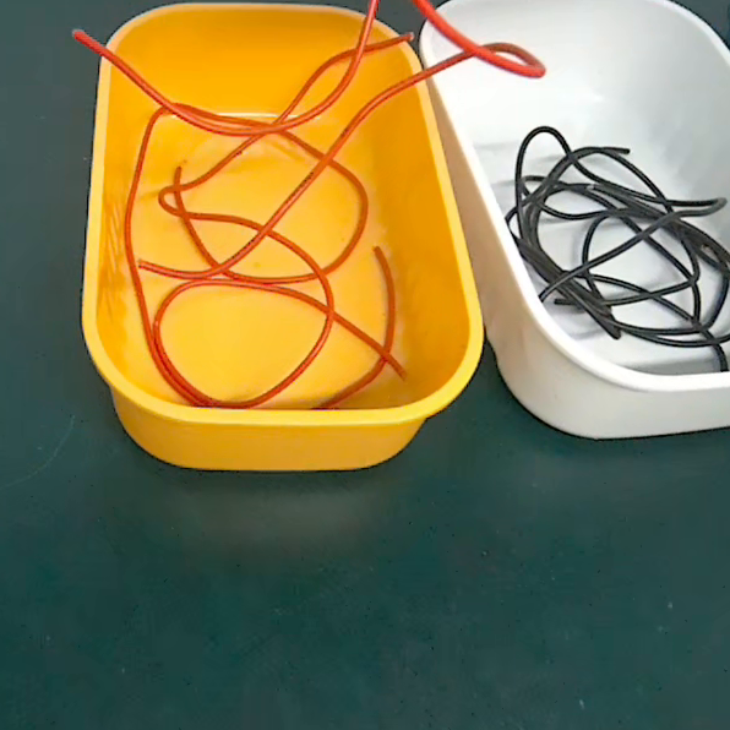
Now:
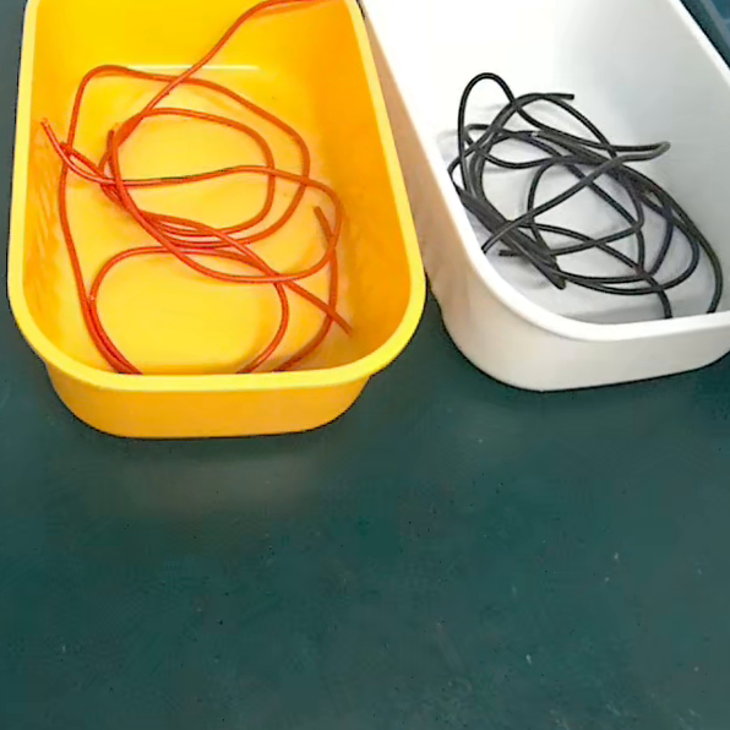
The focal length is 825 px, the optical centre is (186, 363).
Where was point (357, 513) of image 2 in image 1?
[410, 552]
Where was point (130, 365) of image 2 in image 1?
[193, 397]
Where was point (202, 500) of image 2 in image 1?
[259, 532]
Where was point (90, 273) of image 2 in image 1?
[154, 308]
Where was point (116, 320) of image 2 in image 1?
[181, 354]
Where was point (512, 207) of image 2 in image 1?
[568, 258]
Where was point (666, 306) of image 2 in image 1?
[722, 359]
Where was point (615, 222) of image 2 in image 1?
[671, 275]
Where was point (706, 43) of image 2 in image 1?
out of view
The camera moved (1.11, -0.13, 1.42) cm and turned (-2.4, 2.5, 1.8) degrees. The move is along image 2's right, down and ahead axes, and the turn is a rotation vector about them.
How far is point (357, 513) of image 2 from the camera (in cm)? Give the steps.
Same point in image 1: (410, 552)
Lens distortion: small, but non-square pixels can throw off triangulation
Depth by eye ≈ 34.5 cm
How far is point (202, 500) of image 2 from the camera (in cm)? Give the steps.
Same point in image 1: (259, 532)
Lens distortion: small, but non-square pixels can throw off triangulation
Depth by eye ≈ 34.5 cm
